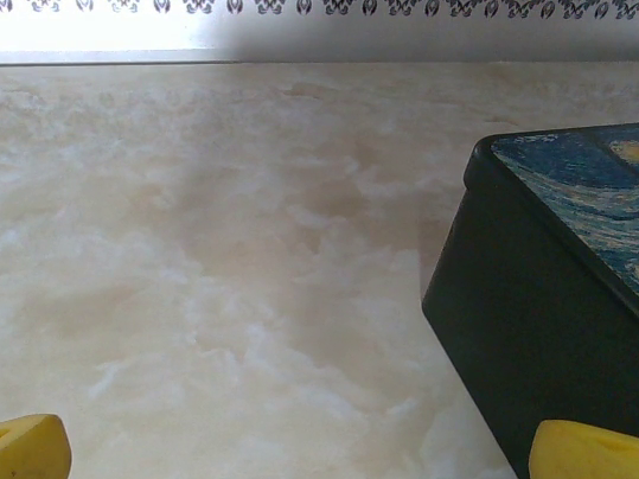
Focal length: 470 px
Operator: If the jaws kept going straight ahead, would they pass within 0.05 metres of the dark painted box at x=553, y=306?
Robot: no
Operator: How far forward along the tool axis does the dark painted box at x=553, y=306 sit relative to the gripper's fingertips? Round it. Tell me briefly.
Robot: Something like 0.05 metres.
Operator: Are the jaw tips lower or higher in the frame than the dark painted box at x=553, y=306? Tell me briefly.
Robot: The jaw tips are lower in the frame.
